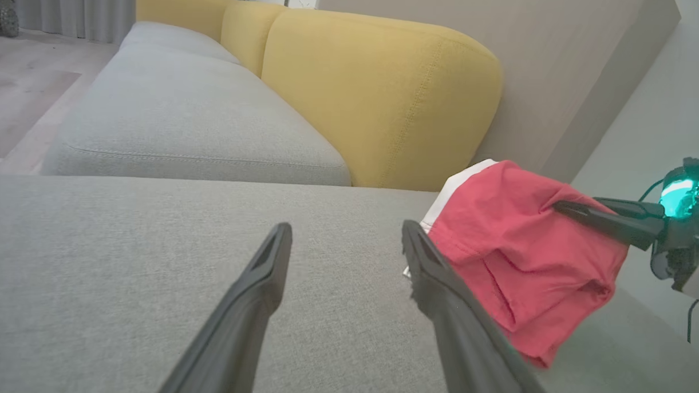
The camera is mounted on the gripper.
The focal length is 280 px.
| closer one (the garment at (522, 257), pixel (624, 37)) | the garment at (522, 257) |
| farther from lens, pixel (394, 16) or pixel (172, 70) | pixel (394, 16) |
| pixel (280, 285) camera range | 0.083m |
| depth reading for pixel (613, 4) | 0.549m |
